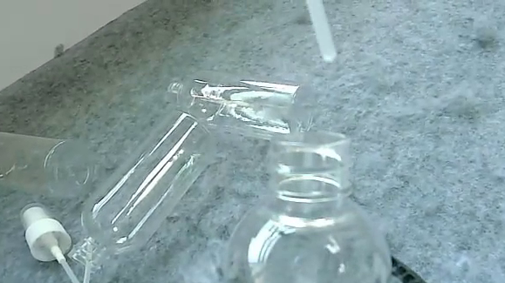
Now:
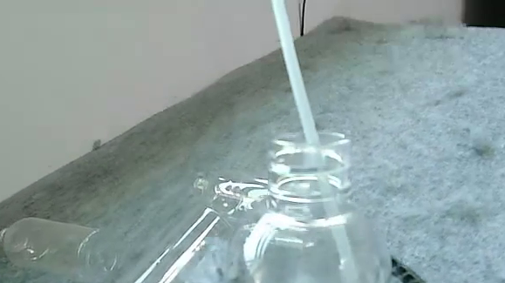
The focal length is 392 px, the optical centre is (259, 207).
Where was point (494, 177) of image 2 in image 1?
[497, 70]
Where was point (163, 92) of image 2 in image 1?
out of view
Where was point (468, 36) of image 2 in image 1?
out of view
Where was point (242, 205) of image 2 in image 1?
[222, 109]
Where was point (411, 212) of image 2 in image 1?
[405, 111]
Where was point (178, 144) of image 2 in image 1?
[150, 46]
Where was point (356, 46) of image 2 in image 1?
out of view
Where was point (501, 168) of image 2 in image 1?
[504, 61]
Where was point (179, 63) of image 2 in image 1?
out of view
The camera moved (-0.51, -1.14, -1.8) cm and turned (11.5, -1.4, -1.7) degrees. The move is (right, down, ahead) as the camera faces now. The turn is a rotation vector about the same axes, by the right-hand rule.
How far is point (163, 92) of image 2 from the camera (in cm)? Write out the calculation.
Match in image 1: out of view, so can't triangulate
Depth ≈ 51.6 cm
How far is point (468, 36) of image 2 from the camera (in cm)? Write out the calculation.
Match in image 1: out of view, so can't triangulate
Depth ≈ 52.9 cm
